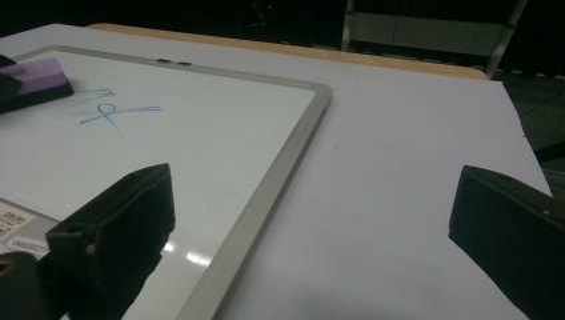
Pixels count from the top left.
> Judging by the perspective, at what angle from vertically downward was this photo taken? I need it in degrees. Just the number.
50
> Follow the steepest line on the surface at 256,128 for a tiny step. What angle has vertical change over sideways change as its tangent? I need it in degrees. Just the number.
1
